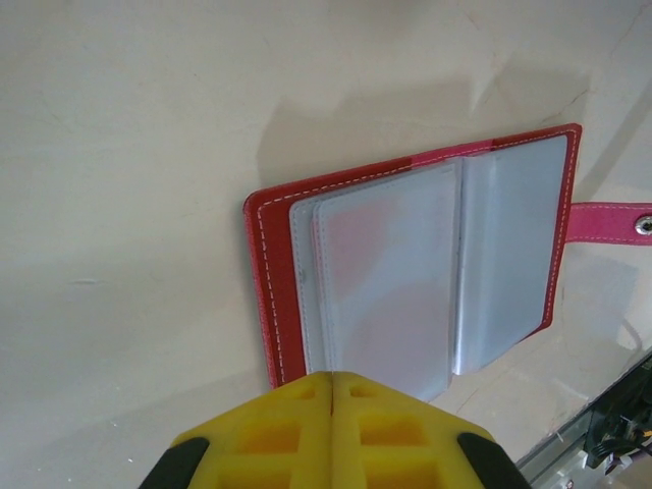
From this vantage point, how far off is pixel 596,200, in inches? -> 8.5 in
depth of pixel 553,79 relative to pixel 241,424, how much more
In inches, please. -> 3.8 in
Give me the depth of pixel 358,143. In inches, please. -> 4.7 in
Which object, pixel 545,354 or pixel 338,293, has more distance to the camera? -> pixel 545,354
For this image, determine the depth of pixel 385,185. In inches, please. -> 4.8 in
